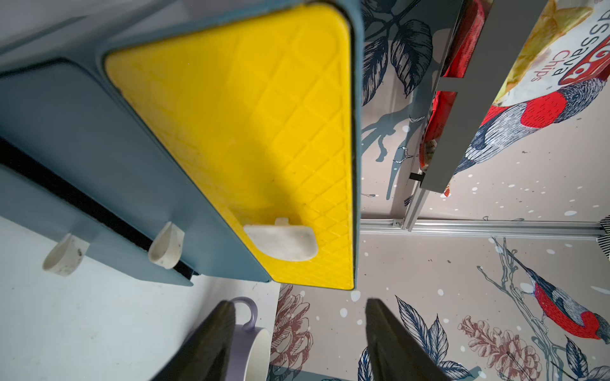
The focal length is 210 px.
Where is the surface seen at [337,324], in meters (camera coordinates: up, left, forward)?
(-0.400, -0.111, 0.658)

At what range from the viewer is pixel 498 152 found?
508 millimetres

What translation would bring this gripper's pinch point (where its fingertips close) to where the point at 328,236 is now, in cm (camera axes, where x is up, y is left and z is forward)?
(2.7, -1.3, 1.2)

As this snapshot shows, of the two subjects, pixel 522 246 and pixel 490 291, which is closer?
pixel 490 291

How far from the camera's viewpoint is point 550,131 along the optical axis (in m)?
0.451

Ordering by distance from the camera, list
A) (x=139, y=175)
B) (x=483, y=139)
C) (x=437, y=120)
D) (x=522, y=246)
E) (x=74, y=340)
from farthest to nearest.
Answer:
(x=522, y=246), (x=483, y=139), (x=437, y=120), (x=74, y=340), (x=139, y=175)

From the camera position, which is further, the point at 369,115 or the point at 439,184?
the point at 369,115

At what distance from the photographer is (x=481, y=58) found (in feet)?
0.676

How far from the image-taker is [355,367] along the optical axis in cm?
59.4

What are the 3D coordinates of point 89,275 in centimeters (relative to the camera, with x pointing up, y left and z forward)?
(-7.4, 18.6, 18.7)

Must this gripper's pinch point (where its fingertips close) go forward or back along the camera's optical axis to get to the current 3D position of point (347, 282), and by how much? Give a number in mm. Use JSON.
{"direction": "forward", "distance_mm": 56}

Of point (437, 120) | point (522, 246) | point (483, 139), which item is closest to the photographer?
point (437, 120)

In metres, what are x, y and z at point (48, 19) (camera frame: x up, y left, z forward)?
(0.119, 0.193, 0.163)

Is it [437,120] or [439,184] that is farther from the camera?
[439,184]

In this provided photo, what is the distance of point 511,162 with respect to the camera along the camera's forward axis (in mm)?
523

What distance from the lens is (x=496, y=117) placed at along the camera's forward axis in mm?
445

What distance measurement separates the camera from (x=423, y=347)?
0.585 meters

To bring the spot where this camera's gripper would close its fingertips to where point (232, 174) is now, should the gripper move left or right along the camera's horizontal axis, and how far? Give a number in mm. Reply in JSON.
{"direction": "left", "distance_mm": 28}

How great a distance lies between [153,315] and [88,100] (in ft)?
0.875

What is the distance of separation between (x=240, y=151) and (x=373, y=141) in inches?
20.62

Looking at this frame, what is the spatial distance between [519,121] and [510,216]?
1.220ft

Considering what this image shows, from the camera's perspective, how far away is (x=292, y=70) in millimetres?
54

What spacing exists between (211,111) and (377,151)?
22.01 inches

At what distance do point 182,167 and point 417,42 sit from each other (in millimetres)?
431

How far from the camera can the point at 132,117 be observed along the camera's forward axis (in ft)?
0.231

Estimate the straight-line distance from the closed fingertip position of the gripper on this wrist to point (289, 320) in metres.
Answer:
0.697

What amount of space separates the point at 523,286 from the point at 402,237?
329mm
